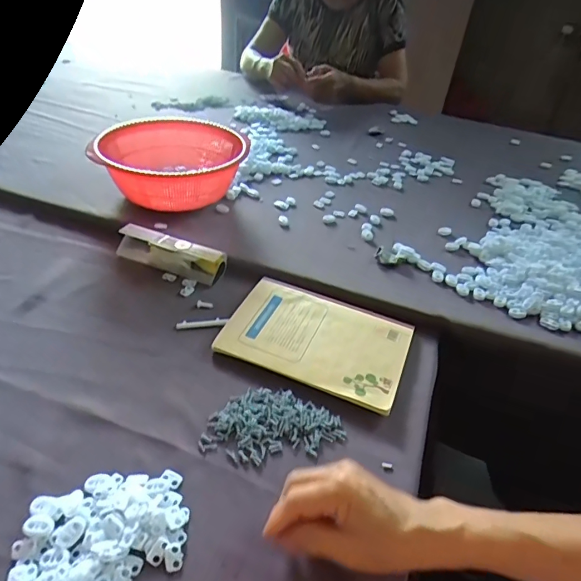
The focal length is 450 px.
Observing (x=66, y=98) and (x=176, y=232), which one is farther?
(x=66, y=98)

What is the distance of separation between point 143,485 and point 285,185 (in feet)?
1.950

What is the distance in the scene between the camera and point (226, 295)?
0.600 metres

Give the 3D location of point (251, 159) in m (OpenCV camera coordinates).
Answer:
(-0.077, -0.255, 0.876)

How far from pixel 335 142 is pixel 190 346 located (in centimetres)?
70.9

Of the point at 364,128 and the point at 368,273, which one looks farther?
the point at 364,128

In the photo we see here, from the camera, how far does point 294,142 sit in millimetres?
1029

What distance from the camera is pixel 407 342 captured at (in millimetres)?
543

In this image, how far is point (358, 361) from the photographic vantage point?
0.509 metres

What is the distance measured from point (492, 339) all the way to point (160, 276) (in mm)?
446

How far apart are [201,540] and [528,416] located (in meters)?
0.501

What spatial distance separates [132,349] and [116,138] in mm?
430

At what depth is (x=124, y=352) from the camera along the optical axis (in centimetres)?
50.9

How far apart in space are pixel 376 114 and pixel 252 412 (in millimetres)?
1024

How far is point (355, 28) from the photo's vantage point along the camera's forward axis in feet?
4.642

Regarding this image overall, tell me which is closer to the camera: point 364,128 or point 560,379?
point 560,379

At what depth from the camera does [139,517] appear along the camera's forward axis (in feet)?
1.178

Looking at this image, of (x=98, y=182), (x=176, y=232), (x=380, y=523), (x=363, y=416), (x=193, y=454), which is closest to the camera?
(x=380, y=523)

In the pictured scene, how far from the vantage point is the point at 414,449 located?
0.446 meters

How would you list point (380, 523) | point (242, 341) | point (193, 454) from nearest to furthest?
point (380, 523) < point (193, 454) < point (242, 341)

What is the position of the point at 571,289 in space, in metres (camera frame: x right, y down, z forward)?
(0.389, -0.001, 0.621)

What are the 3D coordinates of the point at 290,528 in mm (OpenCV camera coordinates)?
(0, 175, 329)

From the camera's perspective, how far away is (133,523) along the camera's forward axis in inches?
13.98
